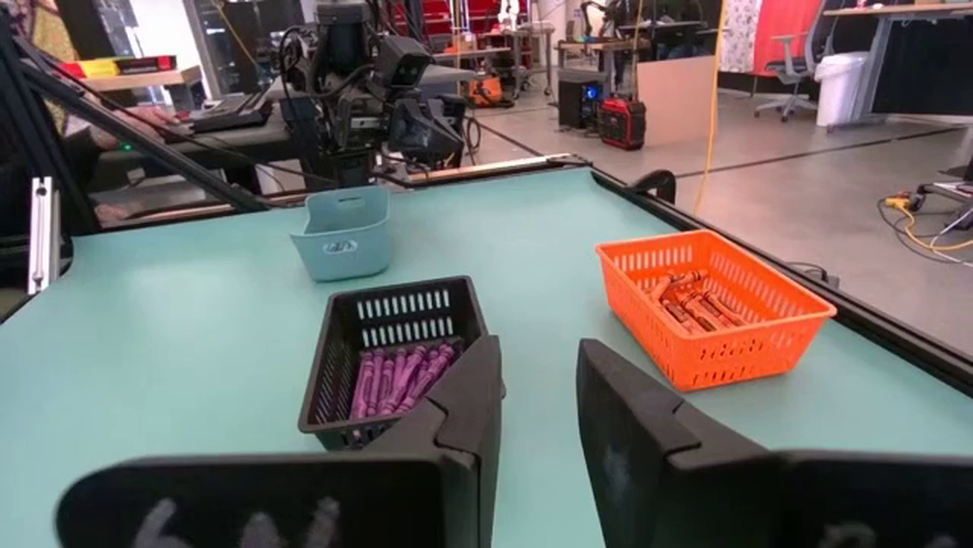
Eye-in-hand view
<question>Tell me whether the black bin located at 406,314 is left or right of the end effector. Tell me briefly.</question>
<answer>From what I can see, left.</answer>
<question>How far do I shift left or right to line up with the teal bin located at 342,244? Tell me briefly.</question>
<answer>About 6.6 inches left.</answer>
<question>Would a 16 inches advance of the TCP along its approach vector fall short of the black bin located at 406,314?</question>
<answer>no</answer>
